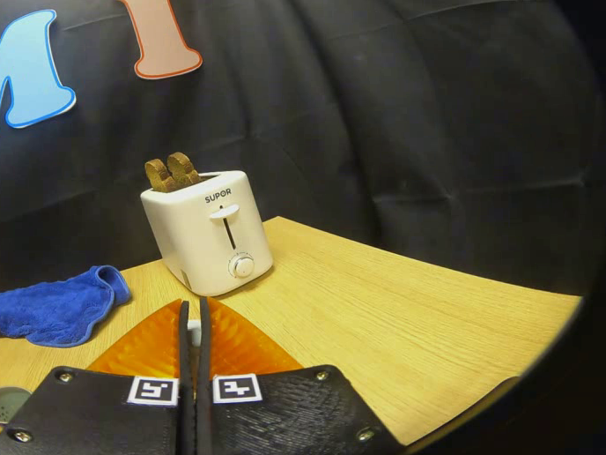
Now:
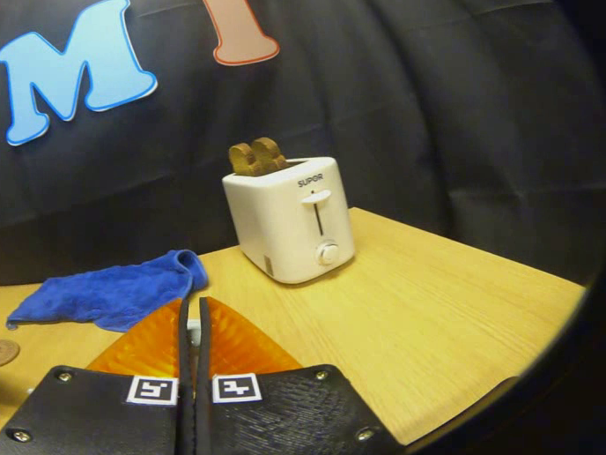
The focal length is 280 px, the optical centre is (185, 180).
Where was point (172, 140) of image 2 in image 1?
[90, 156]
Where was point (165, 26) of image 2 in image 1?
[87, 39]
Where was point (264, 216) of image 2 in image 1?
[176, 232]
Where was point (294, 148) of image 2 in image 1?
[217, 160]
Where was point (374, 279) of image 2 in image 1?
[293, 289]
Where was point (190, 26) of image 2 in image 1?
[114, 38]
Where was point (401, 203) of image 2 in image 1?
[326, 209]
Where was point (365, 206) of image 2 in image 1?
[289, 215]
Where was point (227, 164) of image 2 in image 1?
[145, 179]
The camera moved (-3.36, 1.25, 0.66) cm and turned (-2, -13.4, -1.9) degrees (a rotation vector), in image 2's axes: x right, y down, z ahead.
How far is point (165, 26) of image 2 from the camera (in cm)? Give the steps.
Same point in image 1: (87, 39)
Lens distortion: too large to triangulate
Depth ≈ 55.8 cm
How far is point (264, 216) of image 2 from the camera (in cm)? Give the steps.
Same point in image 1: (176, 232)
Lens distortion: too large to triangulate
Depth ≈ 33.5 cm
